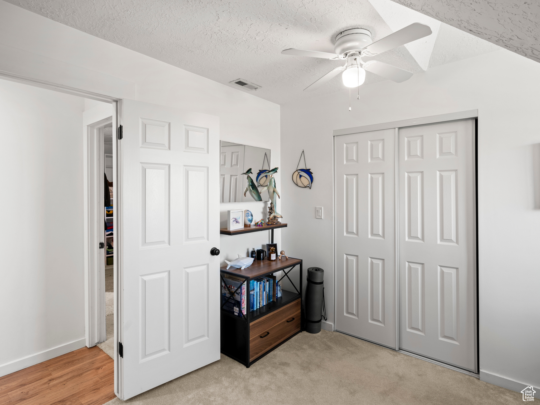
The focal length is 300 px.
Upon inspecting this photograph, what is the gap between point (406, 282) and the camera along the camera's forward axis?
8.36ft

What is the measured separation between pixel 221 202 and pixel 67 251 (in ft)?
4.52

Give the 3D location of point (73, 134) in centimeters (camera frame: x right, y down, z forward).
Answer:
(-171, -59, 258)

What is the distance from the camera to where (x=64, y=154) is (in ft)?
8.30

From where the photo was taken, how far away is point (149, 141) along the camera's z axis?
206 centimetres

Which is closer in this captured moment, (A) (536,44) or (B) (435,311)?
(A) (536,44)

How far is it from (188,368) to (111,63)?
87.8 inches

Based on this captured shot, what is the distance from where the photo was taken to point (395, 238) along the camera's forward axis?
2.59m

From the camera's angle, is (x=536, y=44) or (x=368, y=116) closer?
(x=536, y=44)

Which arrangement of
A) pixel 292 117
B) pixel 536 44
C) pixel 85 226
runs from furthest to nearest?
pixel 292 117 > pixel 85 226 > pixel 536 44

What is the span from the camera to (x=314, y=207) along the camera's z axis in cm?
308

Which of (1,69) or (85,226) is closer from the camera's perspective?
(1,69)

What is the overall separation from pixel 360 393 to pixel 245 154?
2.16 m

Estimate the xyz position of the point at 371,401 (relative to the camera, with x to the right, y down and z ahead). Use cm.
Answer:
(67, 131, 195)

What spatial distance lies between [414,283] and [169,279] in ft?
6.52

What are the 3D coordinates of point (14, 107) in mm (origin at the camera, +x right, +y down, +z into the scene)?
(-1960, -730, 2268)

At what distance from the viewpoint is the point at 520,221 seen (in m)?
2.02

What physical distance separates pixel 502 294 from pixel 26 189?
3.65 metres

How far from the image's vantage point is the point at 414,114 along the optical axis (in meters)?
2.46

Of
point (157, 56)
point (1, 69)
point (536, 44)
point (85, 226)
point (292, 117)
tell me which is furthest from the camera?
point (292, 117)

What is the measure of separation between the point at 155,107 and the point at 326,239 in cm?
195

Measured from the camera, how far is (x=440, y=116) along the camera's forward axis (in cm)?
233

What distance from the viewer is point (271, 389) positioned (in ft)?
6.79
